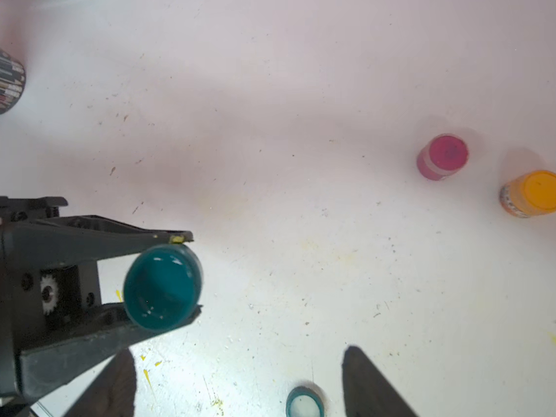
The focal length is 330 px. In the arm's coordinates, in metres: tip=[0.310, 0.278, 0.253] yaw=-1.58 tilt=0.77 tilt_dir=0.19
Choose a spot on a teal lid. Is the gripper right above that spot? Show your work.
Teal lid: at (163, 277)
Where the gripper would land: (288, 307)
Offset right in the image ≈ -0.041 m
Offset up in the image ≈ 0.024 m
Image right, in the arm's axes = (cos(yaw), sin(yaw)) = (cos(-1.58), sin(-1.58)) = (-0.009, -1.000)
Image up, in the arm's axes = (-sin(yaw), cos(yaw)) = (1.000, -0.009)
Move = offset right · image right + offset up · image up = -0.041 · (-0.009, -1.000) + 0.024 · (1.000, -0.009) = (0.024, 0.041) m
Target = tip + move = (0.310, 0.278) + (0.024, 0.041) = (0.334, 0.319) m
Length of the move = √(0.024² + 0.041²) = 0.048 m
Lined up (within 0.02 m)? 0.048 ≥ 0.02, so no
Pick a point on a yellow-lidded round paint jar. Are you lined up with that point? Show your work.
Yellow-lidded round paint jar: at (536, 194)
Where the gripper would land: (288, 307)
Offset right in the image ≈ 0.205 m
Offset up in the image ≈ 0.087 m
Image right, in the arm's axes = (cos(yaw), sin(yaw)) = (cos(-1.58), sin(-1.58)) = (-0.009, -1.000)
Image up, in the arm's axes = (-sin(yaw), cos(yaw)) = (1.000, -0.009)
Move = offset right · image right + offset up · image up = 0.205 · (-0.009, -1.000) + 0.087 · (1.000, -0.009) = (0.085, -0.206) m
Target = tip + move = (0.310, 0.278) + (0.085, -0.206) = (0.395, 0.072) m
Length of the move = √(0.085² + (-0.206)²) = 0.223 m
Lined up (within 0.02 m)? 0.223 ≥ 0.02, so no
